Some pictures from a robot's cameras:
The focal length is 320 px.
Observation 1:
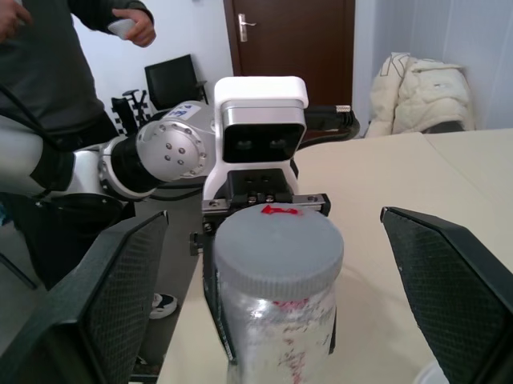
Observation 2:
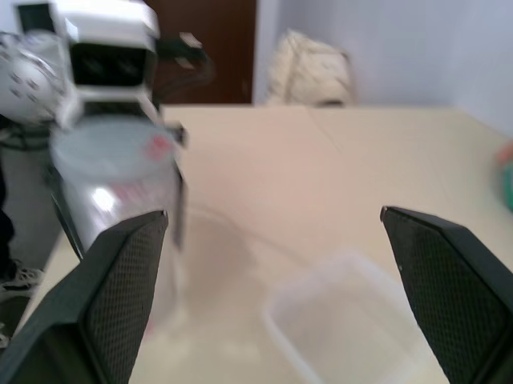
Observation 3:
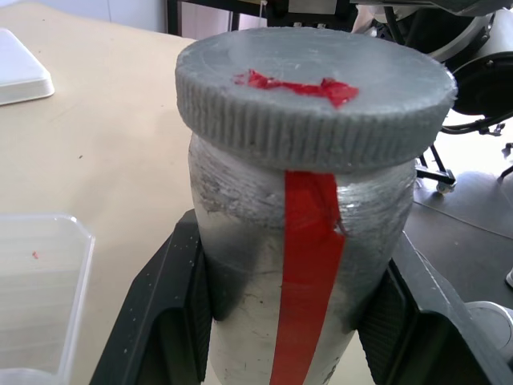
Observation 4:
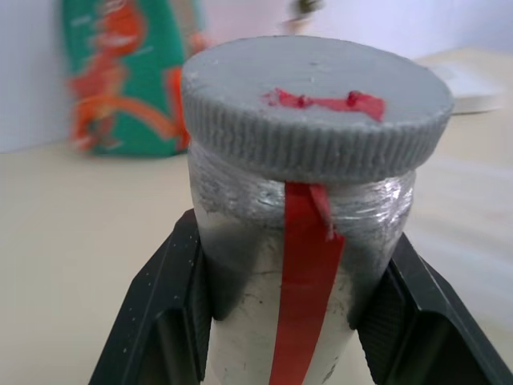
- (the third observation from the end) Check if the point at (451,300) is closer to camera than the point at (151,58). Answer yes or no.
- Yes.
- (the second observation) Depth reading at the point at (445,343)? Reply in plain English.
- That's 7.0 cm.
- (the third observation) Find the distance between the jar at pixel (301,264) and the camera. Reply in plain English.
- Somewhere near 5.6 cm.
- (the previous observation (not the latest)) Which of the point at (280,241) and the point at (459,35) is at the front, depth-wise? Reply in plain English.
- That's the point at (280,241).
